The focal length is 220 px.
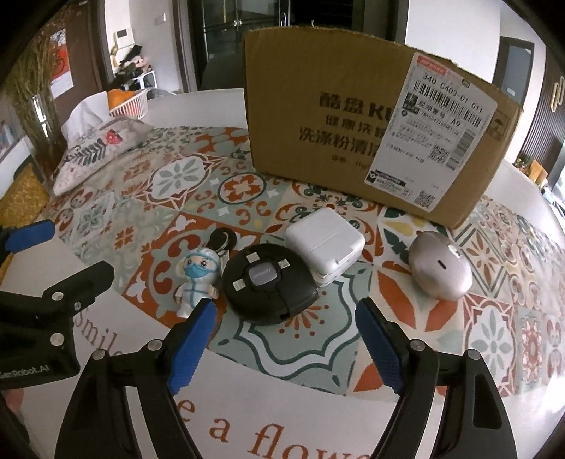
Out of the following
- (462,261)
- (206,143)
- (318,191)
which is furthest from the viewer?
(206,143)

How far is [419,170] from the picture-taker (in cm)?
14.9

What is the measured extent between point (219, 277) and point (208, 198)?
0.333 feet

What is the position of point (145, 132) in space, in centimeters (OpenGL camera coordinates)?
(-25.8, 20.4, -30.3)

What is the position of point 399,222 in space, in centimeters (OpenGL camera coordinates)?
(10.9, 2.0, -18.8)

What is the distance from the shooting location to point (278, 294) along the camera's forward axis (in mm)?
120

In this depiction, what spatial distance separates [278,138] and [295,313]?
0.147 m

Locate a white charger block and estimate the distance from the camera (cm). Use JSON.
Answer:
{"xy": [325, 245], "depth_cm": 13.8}

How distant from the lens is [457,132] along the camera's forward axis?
4.23 inches

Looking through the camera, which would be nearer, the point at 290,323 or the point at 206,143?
the point at 290,323

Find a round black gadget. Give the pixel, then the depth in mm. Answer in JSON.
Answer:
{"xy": [269, 282], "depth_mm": 124}

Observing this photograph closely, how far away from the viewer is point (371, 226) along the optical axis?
184 millimetres

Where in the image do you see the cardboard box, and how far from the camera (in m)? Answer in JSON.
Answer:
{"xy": [353, 134], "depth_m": 0.151}

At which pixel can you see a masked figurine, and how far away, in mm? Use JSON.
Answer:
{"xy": [198, 278], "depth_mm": 130}

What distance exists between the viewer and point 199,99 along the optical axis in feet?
1.517

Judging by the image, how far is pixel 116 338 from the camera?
0.119 meters

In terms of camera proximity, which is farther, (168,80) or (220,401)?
(168,80)

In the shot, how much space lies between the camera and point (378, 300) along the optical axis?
14.2 cm

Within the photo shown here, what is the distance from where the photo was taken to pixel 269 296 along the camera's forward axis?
119mm

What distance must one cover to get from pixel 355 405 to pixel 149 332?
0.147 metres

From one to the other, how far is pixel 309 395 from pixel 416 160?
18.6 cm

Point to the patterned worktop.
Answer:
[494, 317]

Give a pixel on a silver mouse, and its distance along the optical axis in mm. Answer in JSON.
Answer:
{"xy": [440, 270], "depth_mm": 125}
